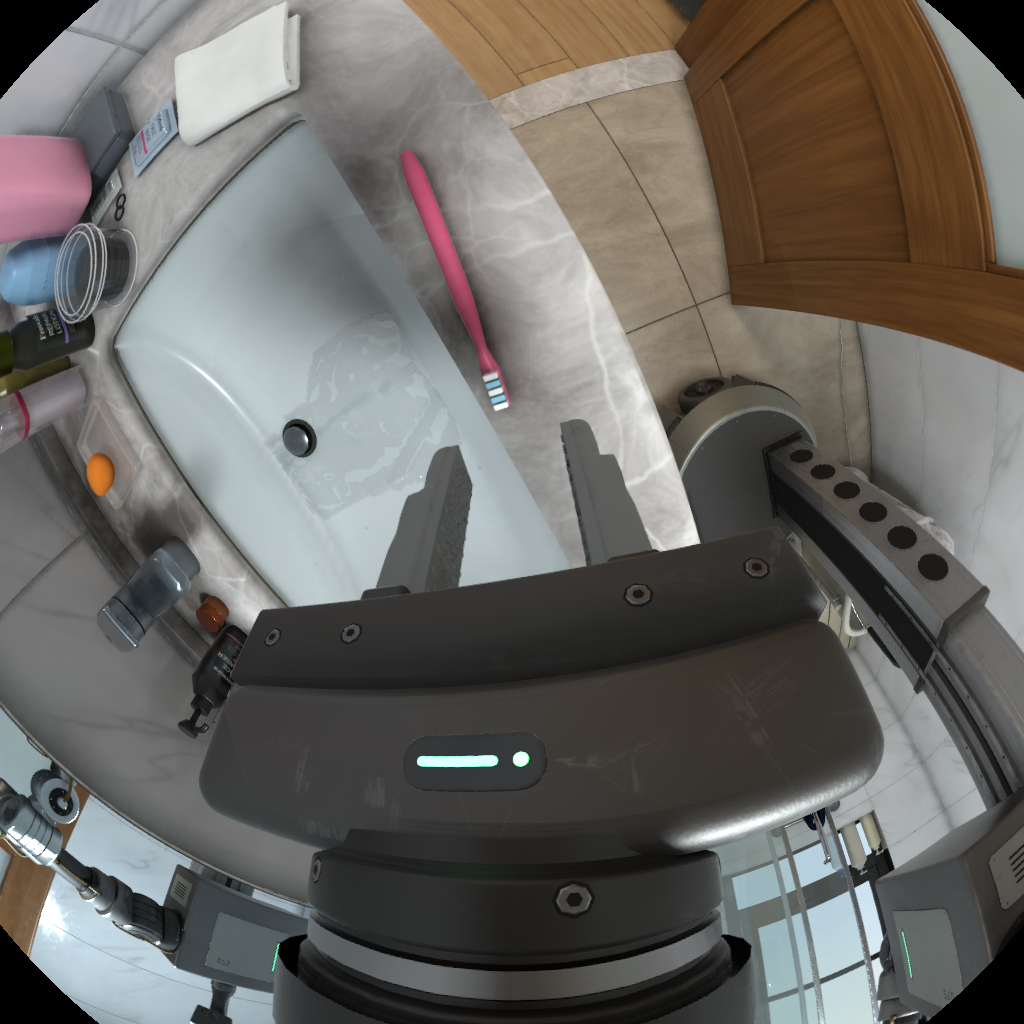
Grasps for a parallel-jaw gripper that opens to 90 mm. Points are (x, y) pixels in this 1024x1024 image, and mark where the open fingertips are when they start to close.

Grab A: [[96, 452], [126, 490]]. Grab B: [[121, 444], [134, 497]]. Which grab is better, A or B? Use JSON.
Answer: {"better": "A", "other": "misses"}

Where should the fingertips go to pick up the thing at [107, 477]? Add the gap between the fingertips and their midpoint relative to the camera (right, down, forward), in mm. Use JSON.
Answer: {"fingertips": [[105, 440], [116, 491]], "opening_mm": 61, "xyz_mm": [-427, -48, 265]}

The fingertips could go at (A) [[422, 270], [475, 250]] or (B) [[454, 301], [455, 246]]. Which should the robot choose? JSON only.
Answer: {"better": "A", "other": "too_narrow"}

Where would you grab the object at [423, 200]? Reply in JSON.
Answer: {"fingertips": [[428, 284], [482, 263]]}

